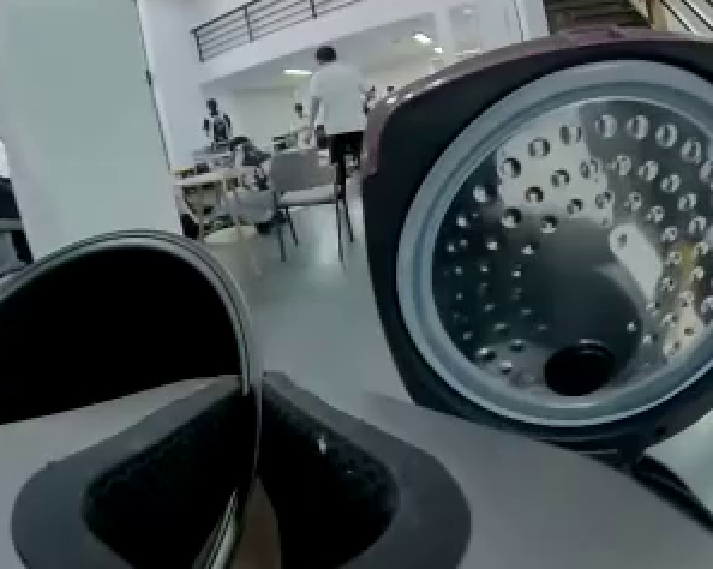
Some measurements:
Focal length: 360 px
1. How far is point 42,133 from where the picture was taken, in centimetres?
Point 42,133 sits about 38.7 centimetres away.
2. How far is point 531,342 from where the picture was taken, in centimetres?
Point 531,342 sits about 23.7 centimetres away.
3. How far is point 356,217 from where the picture was taken, in centimetres?
Point 356,217 sits about 331.7 centimetres away.
